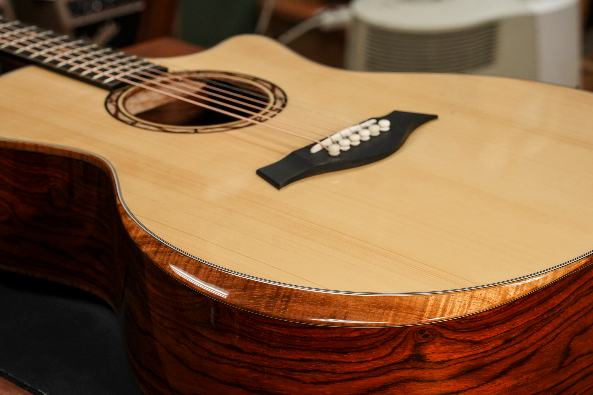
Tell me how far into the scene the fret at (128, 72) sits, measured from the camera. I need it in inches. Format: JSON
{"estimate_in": 24.4}
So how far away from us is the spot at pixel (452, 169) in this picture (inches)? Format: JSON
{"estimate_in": 19.9}
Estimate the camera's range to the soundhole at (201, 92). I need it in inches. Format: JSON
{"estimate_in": 25.2}
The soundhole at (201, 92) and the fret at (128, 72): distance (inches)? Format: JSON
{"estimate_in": 2.2}
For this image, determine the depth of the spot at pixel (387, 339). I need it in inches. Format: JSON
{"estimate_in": 16.8}
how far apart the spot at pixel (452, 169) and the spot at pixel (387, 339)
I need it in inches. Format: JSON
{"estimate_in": 5.1}
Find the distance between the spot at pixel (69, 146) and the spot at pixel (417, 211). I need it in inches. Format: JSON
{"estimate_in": 8.6}
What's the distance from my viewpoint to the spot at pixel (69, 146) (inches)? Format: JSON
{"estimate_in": 20.6}
